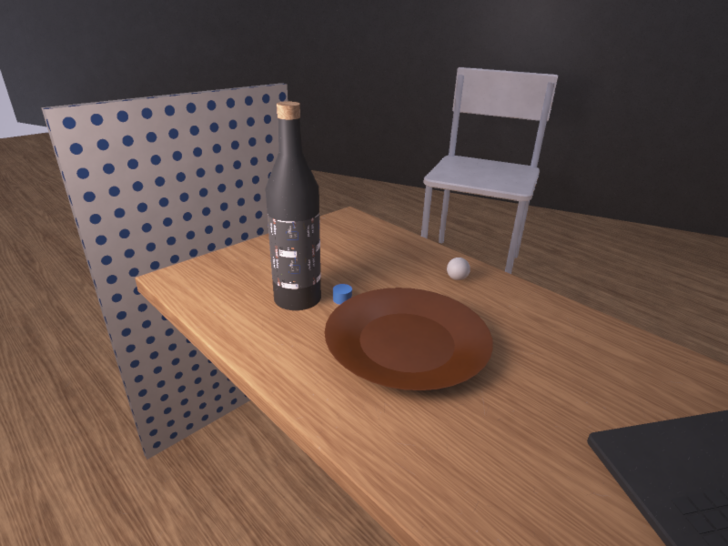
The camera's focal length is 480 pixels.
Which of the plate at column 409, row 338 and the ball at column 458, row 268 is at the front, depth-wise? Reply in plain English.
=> The plate, I think.
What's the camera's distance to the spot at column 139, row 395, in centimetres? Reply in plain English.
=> Approximately 119.5 cm.
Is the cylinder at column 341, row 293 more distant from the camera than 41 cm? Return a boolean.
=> True
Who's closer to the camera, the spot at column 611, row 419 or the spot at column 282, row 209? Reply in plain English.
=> The spot at column 611, row 419 is the nearer one.
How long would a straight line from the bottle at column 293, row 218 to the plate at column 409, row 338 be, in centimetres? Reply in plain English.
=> Straight line: 23.5 cm.
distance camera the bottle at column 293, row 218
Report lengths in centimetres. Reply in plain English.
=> Depth: 66.3 cm.
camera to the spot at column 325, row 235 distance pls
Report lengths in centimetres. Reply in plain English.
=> Somewhere near 97.9 cm.
